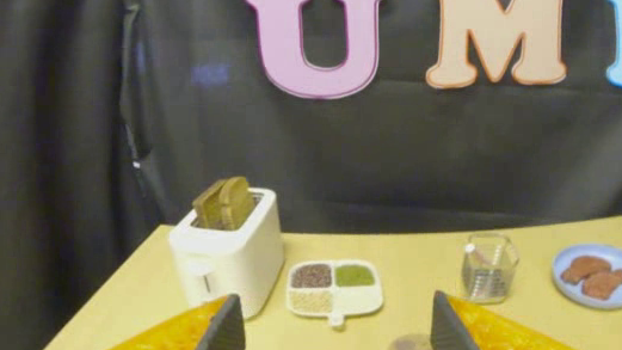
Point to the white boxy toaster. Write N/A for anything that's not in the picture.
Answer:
x=229, y=257
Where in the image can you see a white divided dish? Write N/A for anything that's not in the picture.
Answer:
x=334, y=290
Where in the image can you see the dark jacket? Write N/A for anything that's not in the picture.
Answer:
N/A
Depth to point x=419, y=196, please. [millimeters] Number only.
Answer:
872
